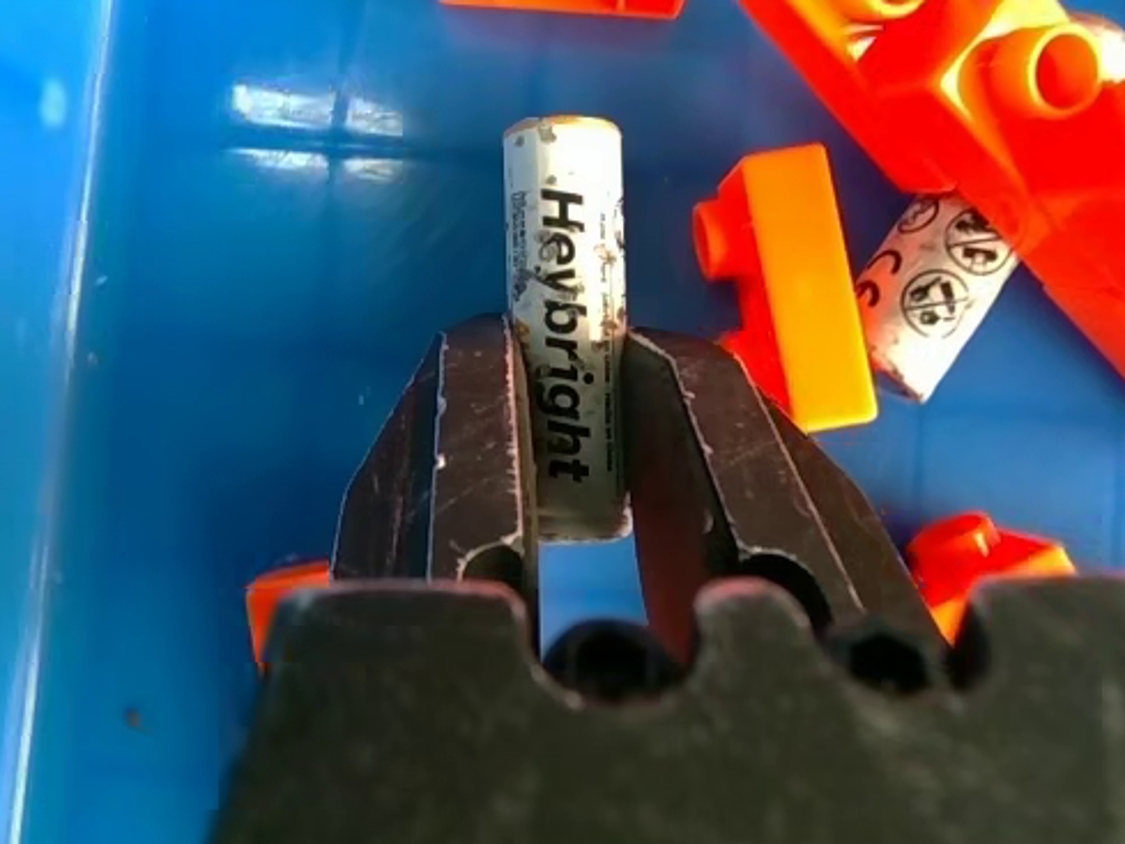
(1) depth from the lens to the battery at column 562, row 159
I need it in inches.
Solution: 4.2 in or so.
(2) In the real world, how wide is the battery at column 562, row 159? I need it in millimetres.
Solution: It's about 13 mm across.
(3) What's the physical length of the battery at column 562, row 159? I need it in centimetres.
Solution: 5.0 cm end to end.
